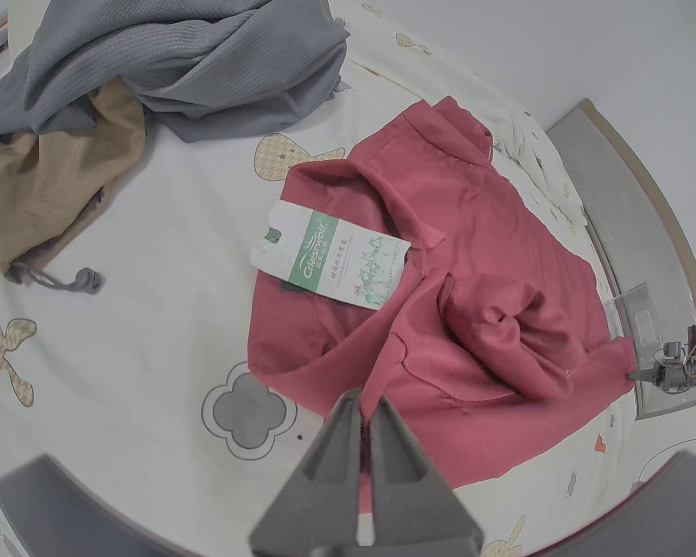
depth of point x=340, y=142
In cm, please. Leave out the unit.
20.3
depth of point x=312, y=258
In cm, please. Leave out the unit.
13.5
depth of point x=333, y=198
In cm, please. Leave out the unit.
16.6
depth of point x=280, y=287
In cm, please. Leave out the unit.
12.5
